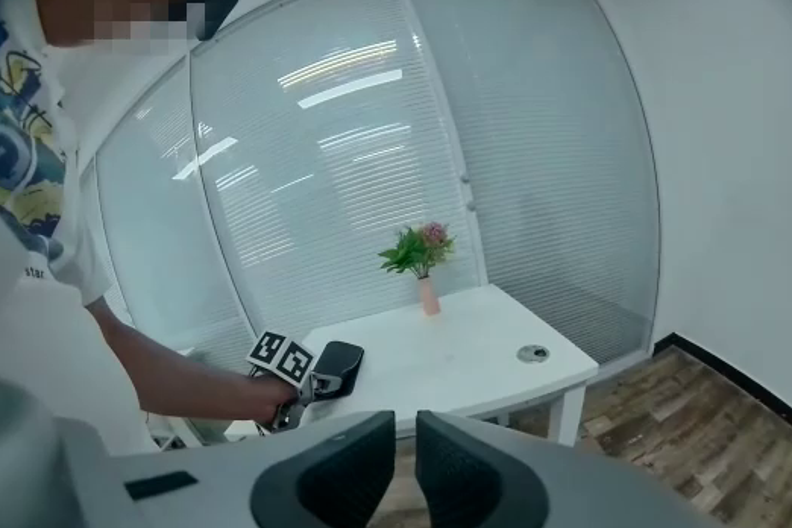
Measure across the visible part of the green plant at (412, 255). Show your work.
Real span ~ 21.1 cm
Opposite edges: (396, 272), (442, 226)
Span in the image = sqrt((442 - 396)**2 + (272 - 226)**2) = 65 px
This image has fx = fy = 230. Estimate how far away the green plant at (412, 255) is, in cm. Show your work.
Depth = focal length * real span / span in the image = 230 * 21.1 / 65 = 74.7 cm
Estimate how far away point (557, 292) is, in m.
0.95
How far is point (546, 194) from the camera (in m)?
0.84
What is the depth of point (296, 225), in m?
0.88
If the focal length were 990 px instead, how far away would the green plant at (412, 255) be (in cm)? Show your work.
Depth = focal length * real span / span in the image = 990 * 21.1 / 65 = 321.4 cm
